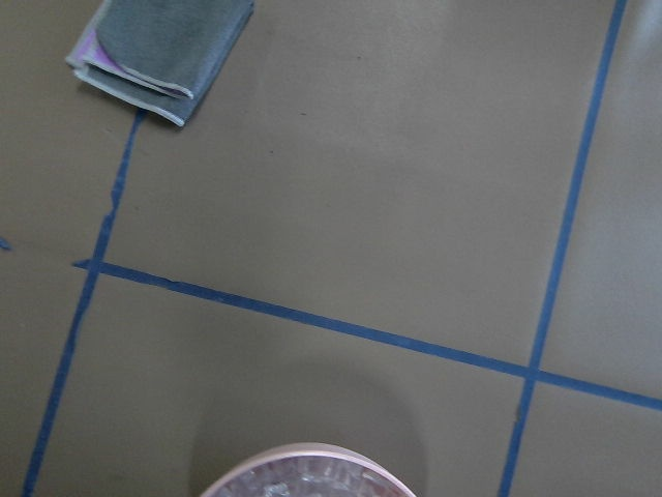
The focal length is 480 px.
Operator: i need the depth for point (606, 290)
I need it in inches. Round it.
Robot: 18 in
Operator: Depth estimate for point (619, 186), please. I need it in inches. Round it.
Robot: 18 in
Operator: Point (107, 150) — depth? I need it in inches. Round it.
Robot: 17 in
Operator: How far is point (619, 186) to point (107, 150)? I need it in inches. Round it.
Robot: 19 in
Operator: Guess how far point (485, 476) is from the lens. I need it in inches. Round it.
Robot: 17 in
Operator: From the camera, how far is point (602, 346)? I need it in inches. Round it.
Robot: 17 in
